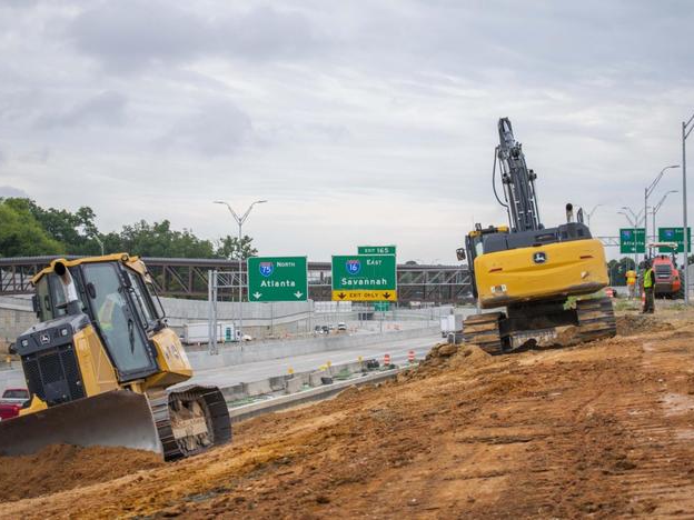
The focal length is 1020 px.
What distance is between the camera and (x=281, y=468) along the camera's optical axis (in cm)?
981

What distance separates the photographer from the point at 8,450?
40.3 feet

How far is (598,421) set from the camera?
10.0 metres

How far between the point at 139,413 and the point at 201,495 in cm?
351

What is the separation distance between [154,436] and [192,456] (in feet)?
6.39

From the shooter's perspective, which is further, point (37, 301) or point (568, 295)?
point (568, 295)

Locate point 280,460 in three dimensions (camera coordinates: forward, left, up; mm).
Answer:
(10342, 669, -2029)

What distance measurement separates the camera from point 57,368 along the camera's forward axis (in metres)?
13.3

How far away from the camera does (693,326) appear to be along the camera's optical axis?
2698 centimetres

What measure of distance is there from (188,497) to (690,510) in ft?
14.2

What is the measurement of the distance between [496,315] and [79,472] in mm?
14080

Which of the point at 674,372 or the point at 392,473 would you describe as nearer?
the point at 392,473

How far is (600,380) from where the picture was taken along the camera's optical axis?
14027mm

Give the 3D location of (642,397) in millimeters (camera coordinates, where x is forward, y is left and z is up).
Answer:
(11618, -3333, -1551)

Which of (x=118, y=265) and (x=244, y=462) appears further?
(x=118, y=265)

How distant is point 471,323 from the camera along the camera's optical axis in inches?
957

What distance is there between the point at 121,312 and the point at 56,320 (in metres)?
0.86

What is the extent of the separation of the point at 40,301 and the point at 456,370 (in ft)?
33.0

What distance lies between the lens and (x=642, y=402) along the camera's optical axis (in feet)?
36.6

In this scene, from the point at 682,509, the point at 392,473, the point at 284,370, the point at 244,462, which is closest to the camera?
the point at 682,509

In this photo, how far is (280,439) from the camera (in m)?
13.0

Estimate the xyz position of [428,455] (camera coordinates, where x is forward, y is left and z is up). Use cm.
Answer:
(926, -74, -176)

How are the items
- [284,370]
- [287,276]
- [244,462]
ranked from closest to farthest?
[244,462] < [284,370] < [287,276]
